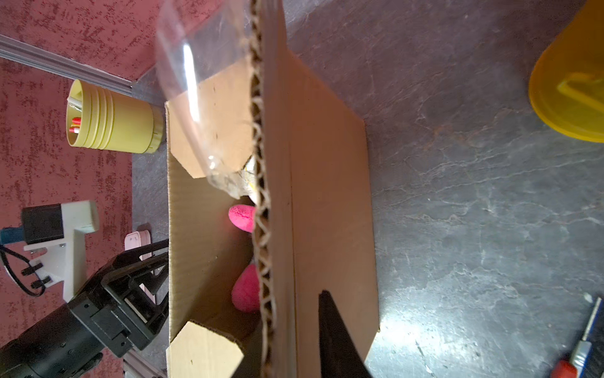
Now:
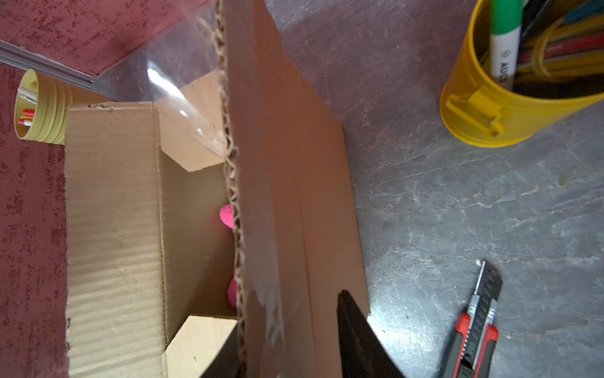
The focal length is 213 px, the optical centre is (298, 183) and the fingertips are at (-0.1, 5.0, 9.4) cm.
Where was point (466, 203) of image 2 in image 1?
[570, 218]
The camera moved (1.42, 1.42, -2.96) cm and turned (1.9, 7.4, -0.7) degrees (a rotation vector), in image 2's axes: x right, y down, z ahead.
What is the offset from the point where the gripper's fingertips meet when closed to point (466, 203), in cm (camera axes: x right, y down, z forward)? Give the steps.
In image 1: (570, 218)
Lens distortion: small
Corrected for the turn = (570, 218) rotated by (-1.9, -7.4, 0.7) degrees = (508, 223)
Parallax in x = 508 - 466 = 42 px
Pixels from centre = 508 - 298 = 210 px
Depth = (focal length * move right - pixels from centre * move ahead) / parallax = (213 * 1.42 - 210 * (-2.96)) / 42 = (302.46 - (-621.6)) / 42 = 924.06 / 42 = 22.0 cm
Right of the camera ~ 17.5 cm
Down from the camera ~ 1.9 cm
From the fingertips = (right, down, depth) - fingertips = (17.5, 1.9, 22.0) - (-0.1, 5.0, 9.4) = (17.6, -3.1, 12.6) cm
If I closed now, would that point be between the fingertips? no
